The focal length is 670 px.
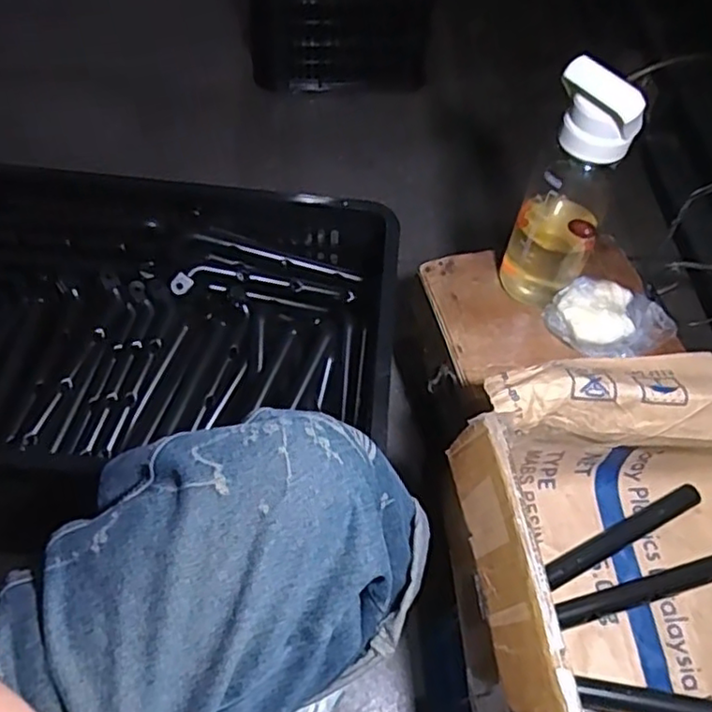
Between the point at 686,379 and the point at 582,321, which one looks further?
the point at 582,321

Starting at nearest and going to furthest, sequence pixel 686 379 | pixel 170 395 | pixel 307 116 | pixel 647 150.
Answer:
pixel 686 379 < pixel 170 395 < pixel 647 150 < pixel 307 116

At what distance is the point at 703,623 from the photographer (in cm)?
61.1

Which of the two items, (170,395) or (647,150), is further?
(647,150)

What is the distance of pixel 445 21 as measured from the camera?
1.265 m

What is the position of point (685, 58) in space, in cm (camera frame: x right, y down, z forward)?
(53.5, -48.4, 106.6)

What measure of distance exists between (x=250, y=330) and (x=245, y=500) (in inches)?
14.96

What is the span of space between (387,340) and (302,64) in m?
0.844

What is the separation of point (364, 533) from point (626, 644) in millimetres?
314

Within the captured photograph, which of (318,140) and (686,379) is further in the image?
(318,140)

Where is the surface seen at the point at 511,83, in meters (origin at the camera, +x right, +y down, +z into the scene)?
(0.317, -0.557, 1.346)

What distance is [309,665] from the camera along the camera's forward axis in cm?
46.9

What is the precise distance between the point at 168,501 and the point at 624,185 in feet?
3.706

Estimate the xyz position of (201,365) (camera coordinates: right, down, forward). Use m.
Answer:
(-0.173, 0.011, 0.752)

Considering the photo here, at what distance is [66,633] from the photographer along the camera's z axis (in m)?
0.417

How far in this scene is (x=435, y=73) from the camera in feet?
4.375

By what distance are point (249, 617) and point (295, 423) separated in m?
0.124

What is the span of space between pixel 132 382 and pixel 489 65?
39.65 inches

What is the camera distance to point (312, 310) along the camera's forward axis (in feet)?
2.683

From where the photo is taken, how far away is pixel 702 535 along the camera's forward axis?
647 mm

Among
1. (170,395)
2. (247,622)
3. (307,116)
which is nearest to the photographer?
(247,622)

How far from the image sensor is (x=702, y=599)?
0.622 metres

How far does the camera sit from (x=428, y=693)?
762mm
